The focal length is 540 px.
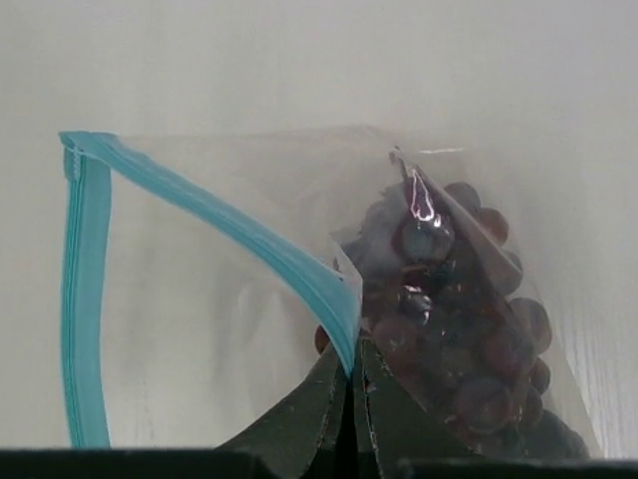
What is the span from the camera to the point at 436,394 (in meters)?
0.220

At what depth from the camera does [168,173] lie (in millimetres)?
307

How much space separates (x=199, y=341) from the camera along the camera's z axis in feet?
0.938

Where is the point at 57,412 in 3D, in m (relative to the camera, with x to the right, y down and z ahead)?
(-0.138, 0.091, 0.291)

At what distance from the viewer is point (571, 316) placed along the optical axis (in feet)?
0.837

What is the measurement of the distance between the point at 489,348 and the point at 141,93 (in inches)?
9.43

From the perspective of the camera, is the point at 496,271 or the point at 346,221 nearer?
the point at 496,271

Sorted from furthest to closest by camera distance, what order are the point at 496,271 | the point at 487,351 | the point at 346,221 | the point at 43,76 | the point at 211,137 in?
the point at 43,76
the point at 211,137
the point at 346,221
the point at 496,271
the point at 487,351

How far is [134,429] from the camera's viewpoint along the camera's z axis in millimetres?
281

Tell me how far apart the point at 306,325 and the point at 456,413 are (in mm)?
93

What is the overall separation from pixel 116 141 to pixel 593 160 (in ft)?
0.852

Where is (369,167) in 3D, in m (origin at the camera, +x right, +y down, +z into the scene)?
(0.027, -0.037, 0.285)

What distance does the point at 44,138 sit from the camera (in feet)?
1.078

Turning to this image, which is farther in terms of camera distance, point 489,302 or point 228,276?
point 228,276

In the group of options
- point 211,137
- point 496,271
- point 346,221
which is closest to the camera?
point 496,271

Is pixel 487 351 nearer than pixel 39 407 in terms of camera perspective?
Yes

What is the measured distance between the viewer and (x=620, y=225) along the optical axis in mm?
261

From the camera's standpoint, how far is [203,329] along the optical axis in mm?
287

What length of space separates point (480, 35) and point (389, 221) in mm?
125

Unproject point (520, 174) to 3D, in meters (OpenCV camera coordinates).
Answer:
(0.105, -0.034, 0.276)

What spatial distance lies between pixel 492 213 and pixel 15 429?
0.275 meters

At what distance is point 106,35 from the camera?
33.8cm

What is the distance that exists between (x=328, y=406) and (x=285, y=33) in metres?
0.267
